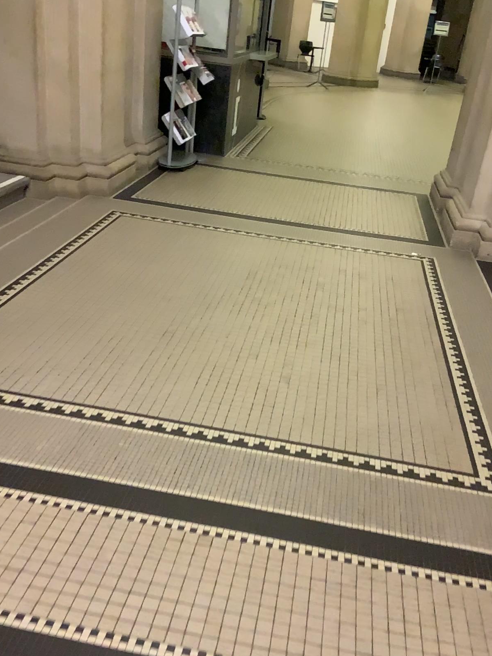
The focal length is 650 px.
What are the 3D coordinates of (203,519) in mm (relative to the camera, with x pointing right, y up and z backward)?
(-136, -610, -2071)

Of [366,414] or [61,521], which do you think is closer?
[61,521]

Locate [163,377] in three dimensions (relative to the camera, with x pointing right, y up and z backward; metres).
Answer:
(-0.36, -0.21, -2.84)

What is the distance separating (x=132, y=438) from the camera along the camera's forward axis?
242 centimetres

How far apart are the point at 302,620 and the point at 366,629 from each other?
0.18 metres

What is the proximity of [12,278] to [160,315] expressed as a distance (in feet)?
2.96

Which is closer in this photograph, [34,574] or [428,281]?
[34,574]

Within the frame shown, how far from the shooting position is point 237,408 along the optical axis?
268 cm

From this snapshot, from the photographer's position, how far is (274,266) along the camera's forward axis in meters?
4.28

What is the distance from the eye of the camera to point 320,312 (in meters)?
3.66

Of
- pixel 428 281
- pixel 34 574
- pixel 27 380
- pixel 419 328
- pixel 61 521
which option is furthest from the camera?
pixel 428 281

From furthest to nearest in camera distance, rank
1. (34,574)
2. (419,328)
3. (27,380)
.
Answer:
(419,328), (27,380), (34,574)

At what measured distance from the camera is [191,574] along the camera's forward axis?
6.09 feet

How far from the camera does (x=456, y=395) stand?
296cm

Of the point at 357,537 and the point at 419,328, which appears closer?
the point at 357,537

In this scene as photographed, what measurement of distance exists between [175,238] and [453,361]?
2.15m

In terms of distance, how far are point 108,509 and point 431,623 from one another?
3.34 ft

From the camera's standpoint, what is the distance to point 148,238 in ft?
14.7

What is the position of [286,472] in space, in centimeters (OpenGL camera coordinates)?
(15, -52, -234)

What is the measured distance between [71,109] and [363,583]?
4.29 m

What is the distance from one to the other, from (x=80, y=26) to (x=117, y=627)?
4407 mm

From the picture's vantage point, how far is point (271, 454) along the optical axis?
2.43 meters

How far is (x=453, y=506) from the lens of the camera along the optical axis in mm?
2249
